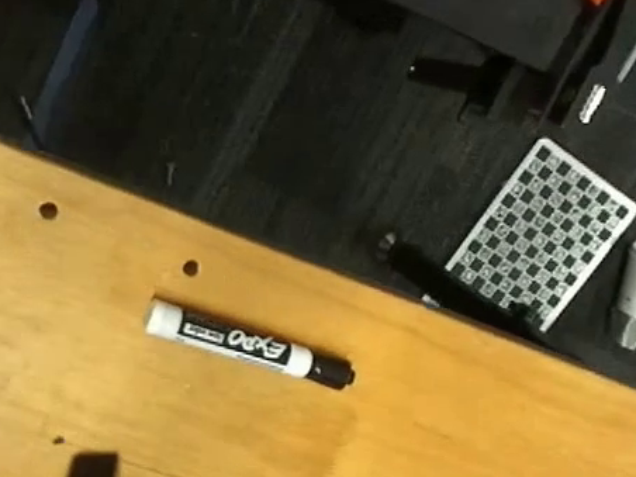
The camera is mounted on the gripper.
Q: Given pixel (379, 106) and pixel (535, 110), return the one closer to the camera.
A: pixel (535, 110)
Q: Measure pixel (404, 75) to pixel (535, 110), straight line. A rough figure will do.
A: 0.9 meters
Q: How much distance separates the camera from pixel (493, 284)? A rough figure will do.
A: 1.5 meters
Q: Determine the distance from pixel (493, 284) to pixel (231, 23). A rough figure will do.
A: 0.5 meters
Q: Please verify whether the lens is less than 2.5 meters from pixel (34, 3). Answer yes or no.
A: yes
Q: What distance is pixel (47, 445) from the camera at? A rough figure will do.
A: 0.5 meters
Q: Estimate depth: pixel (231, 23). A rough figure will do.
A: 1.3 meters
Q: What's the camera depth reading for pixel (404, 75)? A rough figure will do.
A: 1.4 meters
